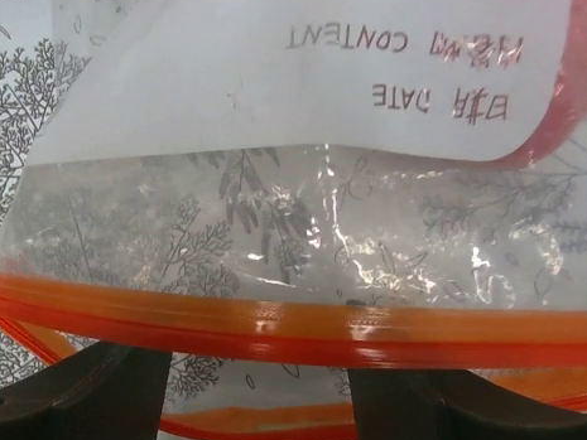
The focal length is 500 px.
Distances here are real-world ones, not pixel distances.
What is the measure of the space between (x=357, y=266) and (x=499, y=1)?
0.331ft

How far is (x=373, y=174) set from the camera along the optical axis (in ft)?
0.564

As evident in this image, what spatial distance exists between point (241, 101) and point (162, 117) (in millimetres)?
29

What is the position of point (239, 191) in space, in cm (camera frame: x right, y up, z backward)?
(-1.9, 1.0, -17.3)

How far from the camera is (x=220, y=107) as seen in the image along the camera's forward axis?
178mm

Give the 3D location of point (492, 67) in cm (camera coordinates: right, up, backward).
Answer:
(6.5, 5.0, -16.9)

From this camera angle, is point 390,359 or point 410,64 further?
point 410,64

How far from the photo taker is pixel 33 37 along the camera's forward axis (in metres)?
0.196

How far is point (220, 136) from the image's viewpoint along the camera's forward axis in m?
0.176

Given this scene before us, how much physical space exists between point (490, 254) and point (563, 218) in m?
0.026

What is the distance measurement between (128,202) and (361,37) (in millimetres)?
98

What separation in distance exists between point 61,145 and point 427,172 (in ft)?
0.432

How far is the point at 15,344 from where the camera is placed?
16.6 centimetres

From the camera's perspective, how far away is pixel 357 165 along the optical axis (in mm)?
173

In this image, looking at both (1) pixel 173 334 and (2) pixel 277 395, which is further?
(2) pixel 277 395

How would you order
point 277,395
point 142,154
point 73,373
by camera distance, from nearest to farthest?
point 73,373 < point 277,395 < point 142,154

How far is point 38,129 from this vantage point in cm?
18.5

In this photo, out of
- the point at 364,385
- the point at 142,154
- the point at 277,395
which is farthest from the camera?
the point at 142,154

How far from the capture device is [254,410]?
15.5 cm

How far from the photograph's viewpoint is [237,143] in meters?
0.176

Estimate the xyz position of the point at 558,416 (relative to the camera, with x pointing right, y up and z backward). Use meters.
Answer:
(0.036, -0.026, -0.067)

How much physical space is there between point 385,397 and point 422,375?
12 mm

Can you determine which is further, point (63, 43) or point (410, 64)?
point (63, 43)
